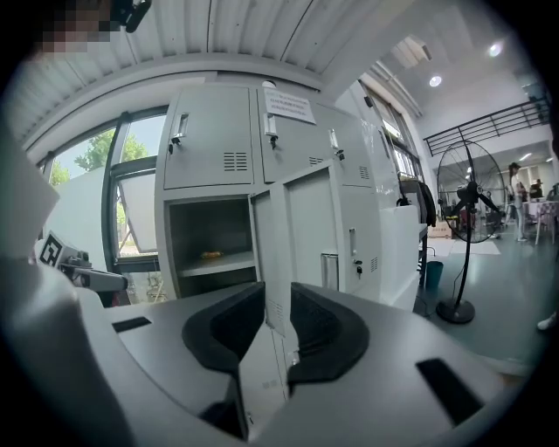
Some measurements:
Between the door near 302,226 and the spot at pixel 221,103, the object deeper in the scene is the spot at pixel 221,103.
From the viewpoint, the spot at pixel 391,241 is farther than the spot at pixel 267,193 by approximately 25.0cm.
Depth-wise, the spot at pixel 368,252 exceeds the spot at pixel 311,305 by 45.4cm.
